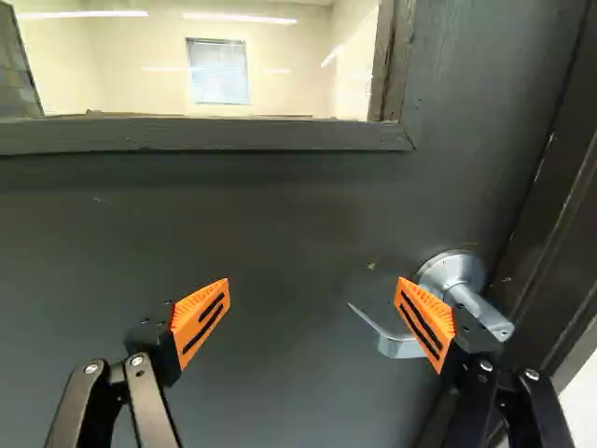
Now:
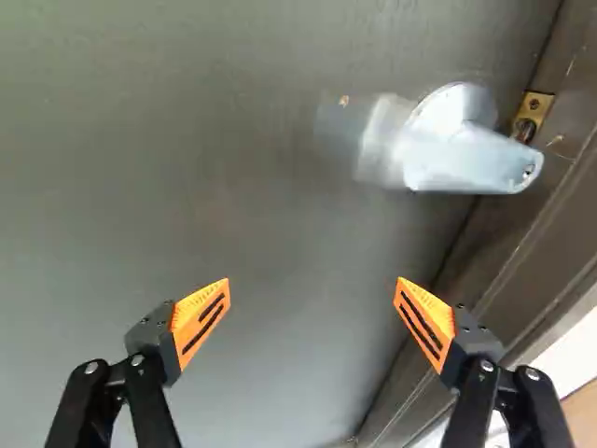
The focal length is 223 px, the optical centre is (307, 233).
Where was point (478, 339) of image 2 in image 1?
moved
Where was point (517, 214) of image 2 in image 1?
hidden
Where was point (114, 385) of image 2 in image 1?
on the gripper
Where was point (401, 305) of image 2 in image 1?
on the gripper
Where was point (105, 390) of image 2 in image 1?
on the gripper
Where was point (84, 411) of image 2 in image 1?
on the gripper
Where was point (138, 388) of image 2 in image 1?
on the gripper
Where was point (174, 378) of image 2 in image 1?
on the gripper
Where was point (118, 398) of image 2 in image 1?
on the gripper
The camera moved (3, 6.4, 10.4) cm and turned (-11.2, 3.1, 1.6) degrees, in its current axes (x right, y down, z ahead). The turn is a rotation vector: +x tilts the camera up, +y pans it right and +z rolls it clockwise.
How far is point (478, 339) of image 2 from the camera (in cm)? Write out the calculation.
Match in image 1: it moved, so can't triangulate
Depth by eye ≈ 11.1 cm
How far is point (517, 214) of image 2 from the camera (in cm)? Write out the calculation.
Match in image 1: hidden, so can't triangulate
Depth by eye ≈ 18.9 cm
